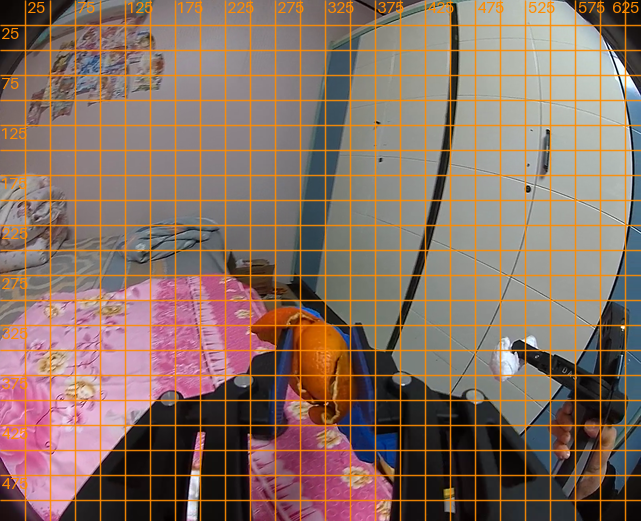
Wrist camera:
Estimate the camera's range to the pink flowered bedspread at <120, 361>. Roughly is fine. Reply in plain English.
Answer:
I'd estimate 384 mm.
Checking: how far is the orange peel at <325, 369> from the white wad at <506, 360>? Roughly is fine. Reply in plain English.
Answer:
Looks like 233 mm.
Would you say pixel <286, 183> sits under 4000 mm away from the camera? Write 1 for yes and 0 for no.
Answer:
1
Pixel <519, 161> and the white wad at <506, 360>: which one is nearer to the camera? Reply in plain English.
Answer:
The white wad at <506, 360>, I think.
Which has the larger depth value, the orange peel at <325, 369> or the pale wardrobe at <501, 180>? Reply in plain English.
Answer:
The pale wardrobe is deeper.
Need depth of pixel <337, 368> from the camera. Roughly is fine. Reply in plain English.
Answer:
I'd estimate 101 mm.
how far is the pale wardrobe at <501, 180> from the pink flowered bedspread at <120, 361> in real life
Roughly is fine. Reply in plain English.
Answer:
1188 mm or so.
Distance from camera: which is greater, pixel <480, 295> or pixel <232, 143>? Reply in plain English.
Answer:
That's pixel <232, 143>.
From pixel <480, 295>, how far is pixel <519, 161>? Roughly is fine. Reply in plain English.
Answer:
Looks like 490 mm.
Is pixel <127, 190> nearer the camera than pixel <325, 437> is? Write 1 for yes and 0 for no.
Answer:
0
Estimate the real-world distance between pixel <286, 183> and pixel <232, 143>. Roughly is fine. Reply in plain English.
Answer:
roughly 505 mm
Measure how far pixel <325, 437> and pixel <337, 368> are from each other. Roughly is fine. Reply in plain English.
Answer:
About 362 mm.
